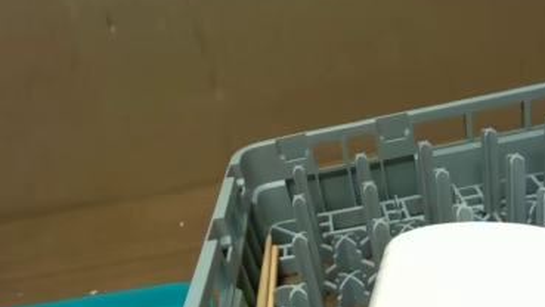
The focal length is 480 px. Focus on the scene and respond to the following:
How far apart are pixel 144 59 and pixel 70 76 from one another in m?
0.10

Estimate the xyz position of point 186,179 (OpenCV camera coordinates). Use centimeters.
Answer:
(-11.6, 3.6, 65.9)

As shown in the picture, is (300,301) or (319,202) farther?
(319,202)

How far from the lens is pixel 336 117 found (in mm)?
603

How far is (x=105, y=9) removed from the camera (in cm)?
58.1

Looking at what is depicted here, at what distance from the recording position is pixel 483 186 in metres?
0.42

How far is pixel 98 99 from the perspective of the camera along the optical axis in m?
0.63

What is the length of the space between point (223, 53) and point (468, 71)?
294 mm

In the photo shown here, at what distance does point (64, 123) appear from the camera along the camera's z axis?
0.65 metres

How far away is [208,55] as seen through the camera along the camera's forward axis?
1.934 ft

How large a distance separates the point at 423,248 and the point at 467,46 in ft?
1.32

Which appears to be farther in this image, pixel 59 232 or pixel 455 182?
pixel 59 232

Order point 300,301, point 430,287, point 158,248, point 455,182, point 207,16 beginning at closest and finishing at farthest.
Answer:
point 430,287
point 300,301
point 455,182
point 158,248
point 207,16

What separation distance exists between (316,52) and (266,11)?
0.07 metres

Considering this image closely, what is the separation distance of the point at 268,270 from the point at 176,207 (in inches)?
9.94

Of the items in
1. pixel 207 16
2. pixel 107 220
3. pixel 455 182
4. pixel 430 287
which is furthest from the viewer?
pixel 107 220

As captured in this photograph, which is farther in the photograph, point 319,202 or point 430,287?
point 319,202

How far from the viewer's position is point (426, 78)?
0.57 m

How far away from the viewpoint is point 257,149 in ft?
1.47

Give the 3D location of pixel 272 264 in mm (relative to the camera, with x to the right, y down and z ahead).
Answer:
(0, 94, 400)

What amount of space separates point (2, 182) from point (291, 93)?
0.43 m

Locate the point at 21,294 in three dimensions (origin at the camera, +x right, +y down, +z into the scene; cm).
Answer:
(-26.4, 14.9, 50.6)

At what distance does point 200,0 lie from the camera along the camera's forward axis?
566 mm
